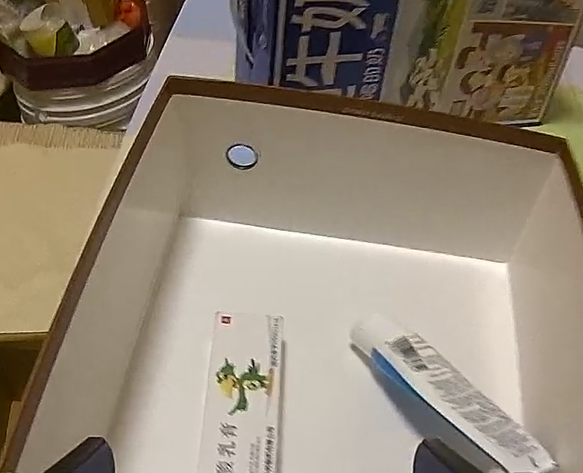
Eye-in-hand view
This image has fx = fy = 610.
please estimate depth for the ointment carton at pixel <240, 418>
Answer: 29.8 cm
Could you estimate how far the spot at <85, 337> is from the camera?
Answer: 26.0 cm
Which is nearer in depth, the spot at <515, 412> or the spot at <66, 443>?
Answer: the spot at <66, 443>
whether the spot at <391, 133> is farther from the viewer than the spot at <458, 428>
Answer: yes
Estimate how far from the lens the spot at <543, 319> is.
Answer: 34.1 cm
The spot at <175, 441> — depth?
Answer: 31.4 cm
